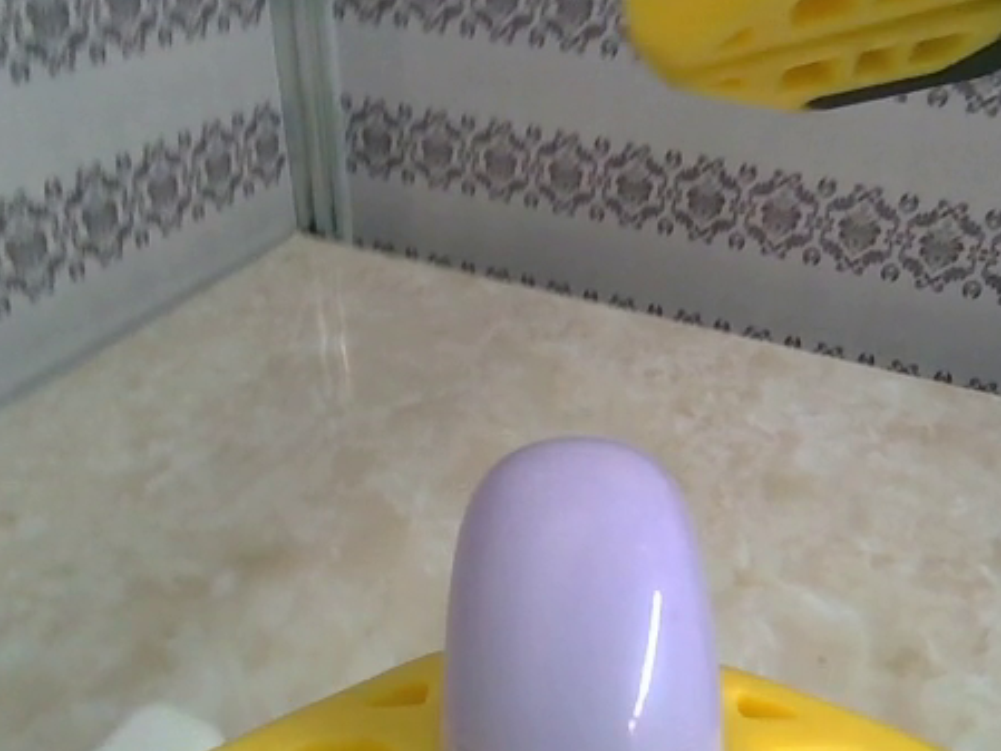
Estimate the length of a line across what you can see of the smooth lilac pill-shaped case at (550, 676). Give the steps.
Actual span ≈ 1.9 cm
Edge pixels: (444, 676), (718, 676)
Span in pixels = 718 - 444 = 274 px
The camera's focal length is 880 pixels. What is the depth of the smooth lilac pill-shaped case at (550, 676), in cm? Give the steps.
Distance = focal length · actual span / span in pixels = 880 · 1.9 / 274 = 6.1 cm
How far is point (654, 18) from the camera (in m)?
0.14
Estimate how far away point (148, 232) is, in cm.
65.1
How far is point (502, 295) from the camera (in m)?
0.69
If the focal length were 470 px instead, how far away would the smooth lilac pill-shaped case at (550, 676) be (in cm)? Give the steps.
Distance = focal length · actual span / span in pixels = 470 · 1.9 / 274 = 3.3 cm
